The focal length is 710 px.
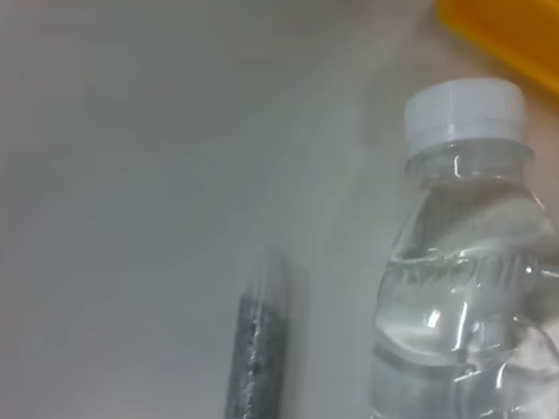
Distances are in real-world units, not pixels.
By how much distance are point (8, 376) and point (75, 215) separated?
0.175 ft

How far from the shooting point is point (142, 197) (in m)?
0.234

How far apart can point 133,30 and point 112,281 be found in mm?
87

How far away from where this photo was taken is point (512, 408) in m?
0.150

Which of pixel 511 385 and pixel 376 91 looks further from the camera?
pixel 376 91

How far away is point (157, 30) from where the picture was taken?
0.248 m

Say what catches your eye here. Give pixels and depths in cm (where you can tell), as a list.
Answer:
- grey pen-shaped stick (253,381): 20.7 cm
- clear bottle (486,323)

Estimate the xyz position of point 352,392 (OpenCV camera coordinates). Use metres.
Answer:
(0.021, 0.054, 0.208)

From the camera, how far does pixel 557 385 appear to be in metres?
0.153

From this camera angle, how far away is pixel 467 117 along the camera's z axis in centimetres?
18.3

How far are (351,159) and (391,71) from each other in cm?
3.2

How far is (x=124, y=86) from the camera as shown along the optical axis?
245mm

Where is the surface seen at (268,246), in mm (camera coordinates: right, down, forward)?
(-3, 12, 223)

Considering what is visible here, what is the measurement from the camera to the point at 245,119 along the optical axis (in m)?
0.235

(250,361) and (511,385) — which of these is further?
(250,361)

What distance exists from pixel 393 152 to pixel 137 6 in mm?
104

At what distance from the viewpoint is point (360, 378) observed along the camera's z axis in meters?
0.208
